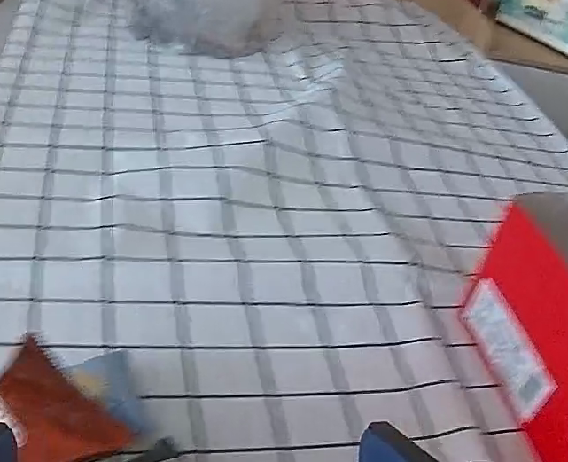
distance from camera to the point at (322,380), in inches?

16

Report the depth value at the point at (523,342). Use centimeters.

42

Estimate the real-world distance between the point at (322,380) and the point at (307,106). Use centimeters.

34

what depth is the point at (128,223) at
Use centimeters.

49

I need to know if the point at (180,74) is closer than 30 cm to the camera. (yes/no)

No

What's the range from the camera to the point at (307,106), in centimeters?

67

